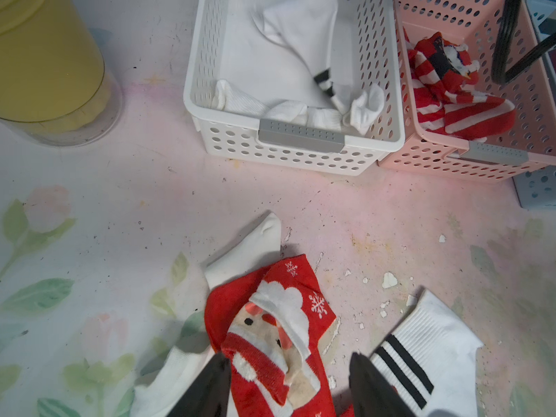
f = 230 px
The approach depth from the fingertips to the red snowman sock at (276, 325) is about 3.3 in.
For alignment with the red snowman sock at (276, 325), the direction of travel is left.
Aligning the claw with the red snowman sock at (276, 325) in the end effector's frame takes 0.5 in to the left and 3.2 in down.
